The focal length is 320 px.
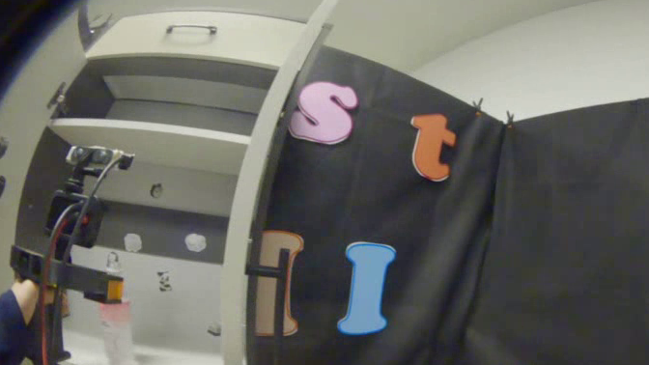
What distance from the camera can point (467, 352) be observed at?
764 millimetres

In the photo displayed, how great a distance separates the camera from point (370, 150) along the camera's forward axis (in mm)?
915

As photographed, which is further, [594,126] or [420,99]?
[420,99]

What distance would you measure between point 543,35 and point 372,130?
108.6cm

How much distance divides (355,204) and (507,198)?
0.482 m

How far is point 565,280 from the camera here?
1.867 feet

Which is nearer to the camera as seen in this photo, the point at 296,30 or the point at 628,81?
the point at 296,30

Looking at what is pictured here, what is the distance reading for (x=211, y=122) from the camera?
74.4 cm

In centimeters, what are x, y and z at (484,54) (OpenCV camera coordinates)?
(77.0, -85.1, 141.6)

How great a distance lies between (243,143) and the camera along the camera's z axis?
48.0 centimetres

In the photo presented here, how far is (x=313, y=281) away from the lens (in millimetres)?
820

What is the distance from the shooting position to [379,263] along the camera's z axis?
33.38 inches

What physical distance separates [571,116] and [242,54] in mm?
927

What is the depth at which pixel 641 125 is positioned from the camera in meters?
0.506

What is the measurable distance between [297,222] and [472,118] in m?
0.728

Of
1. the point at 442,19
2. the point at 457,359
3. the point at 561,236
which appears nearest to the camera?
the point at 561,236

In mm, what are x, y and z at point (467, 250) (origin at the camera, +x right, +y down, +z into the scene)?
(446, 236, 867)

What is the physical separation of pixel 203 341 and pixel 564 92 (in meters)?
1.475

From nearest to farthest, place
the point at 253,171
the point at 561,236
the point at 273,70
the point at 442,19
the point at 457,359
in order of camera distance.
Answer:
the point at 253,171
the point at 273,70
the point at 561,236
the point at 457,359
the point at 442,19

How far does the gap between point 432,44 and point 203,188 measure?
1718 millimetres

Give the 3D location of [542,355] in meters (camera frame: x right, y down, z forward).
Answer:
(0.543, 0.501, 0.528)

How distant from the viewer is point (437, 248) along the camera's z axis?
34.15 inches
